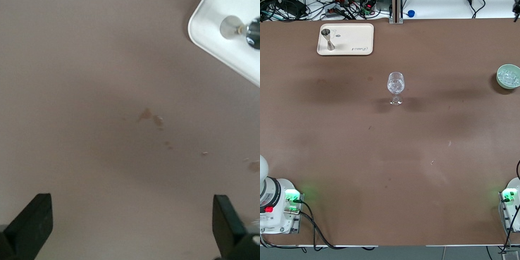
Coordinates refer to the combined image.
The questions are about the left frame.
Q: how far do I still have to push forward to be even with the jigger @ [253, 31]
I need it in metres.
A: 0.224 m
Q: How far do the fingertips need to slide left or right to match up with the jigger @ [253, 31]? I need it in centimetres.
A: right: 15.4 cm
